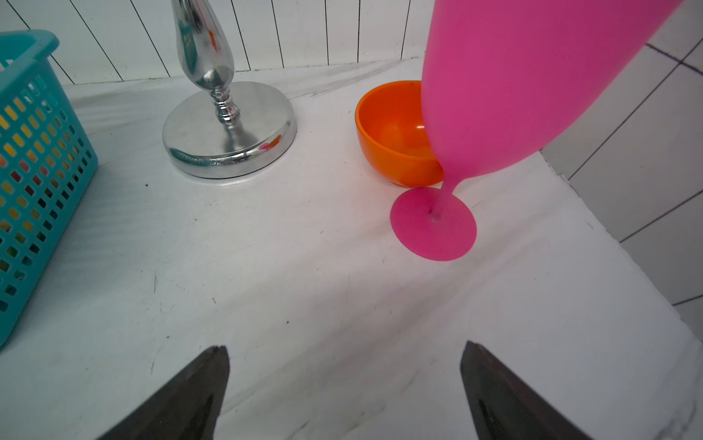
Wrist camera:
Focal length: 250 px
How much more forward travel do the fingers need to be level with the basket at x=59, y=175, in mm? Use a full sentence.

The axial distance from the jaws to the basket at x=59, y=175 is 145 mm.

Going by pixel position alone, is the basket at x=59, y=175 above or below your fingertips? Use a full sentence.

The basket at x=59, y=175 appears above the fingertips in the picture.

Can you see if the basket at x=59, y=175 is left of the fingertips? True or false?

True

